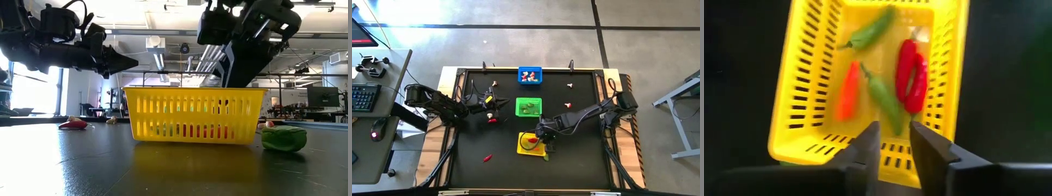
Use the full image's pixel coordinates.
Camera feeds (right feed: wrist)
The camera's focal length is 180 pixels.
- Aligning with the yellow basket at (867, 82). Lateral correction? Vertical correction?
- left: 2.3 cm and up: 1.2 cm
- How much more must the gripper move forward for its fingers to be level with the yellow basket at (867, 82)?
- 6.3 cm
